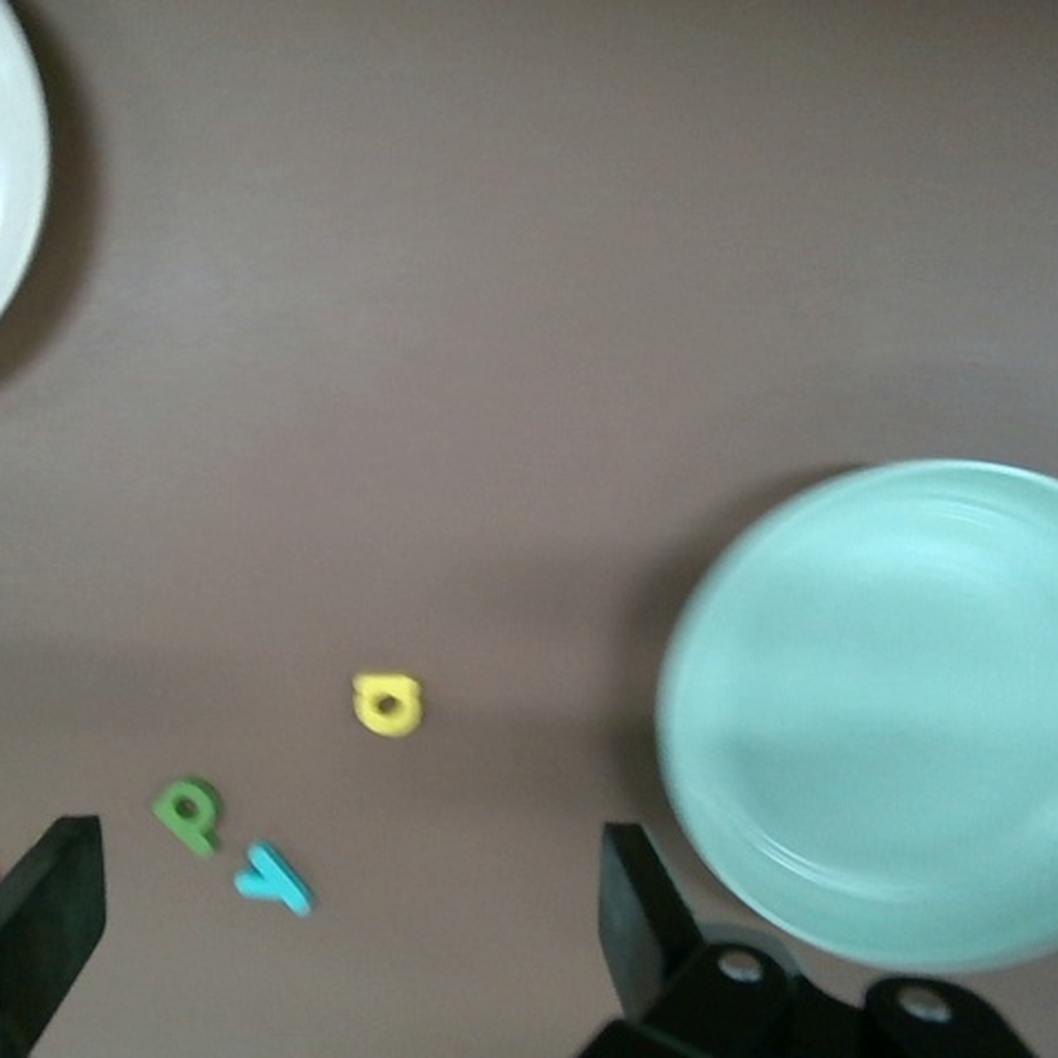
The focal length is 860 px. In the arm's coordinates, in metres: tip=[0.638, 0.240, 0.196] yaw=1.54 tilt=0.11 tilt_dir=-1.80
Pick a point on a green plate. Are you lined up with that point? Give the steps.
Green plate: at (887, 684)
Where the gripper would land: (434, 629)
Gap right in the image ≈ 0.181 m
Gap up in the image ≈ -0.019 m
Image right, in the arm's axes = (cos(yaw), sin(yaw)) = (cos(1.54), sin(1.54)) = (0.031, 1.000)
Image up, in the arm's axes = (-sin(yaw), cos(yaw)) = (-1.000, 0.031)
Move = gap right × image right + gap up × image up = 0.181 × (0.031, 1.000) + (-0.019) × (-1.000, 0.031) = (0.025, 0.180) m
Target = tip + move = (0.638, 0.240) + (0.025, 0.180) = (0.663, 0.420) m
Distance to move = √(0.025² + 0.180²) = 0.182 m
Lined up (within 0.02 m)? 0.182 ≥ 0.02, so no
